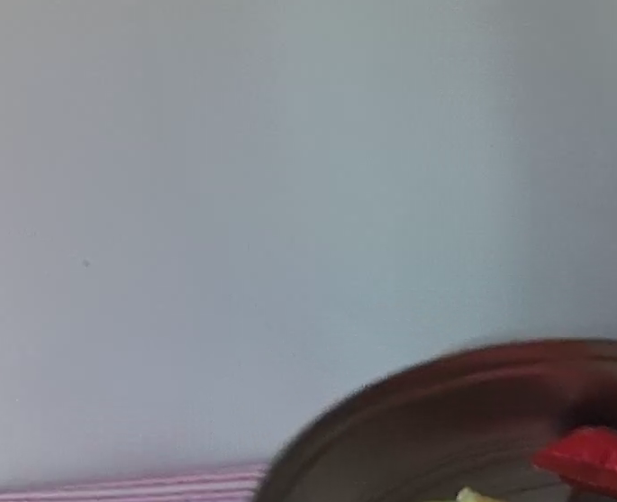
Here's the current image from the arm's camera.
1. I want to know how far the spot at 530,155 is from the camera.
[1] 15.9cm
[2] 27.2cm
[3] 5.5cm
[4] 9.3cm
2
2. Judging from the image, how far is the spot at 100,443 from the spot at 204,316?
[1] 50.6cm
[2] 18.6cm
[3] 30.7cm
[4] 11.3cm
4
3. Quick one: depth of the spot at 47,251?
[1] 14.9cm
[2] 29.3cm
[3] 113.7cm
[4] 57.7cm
2
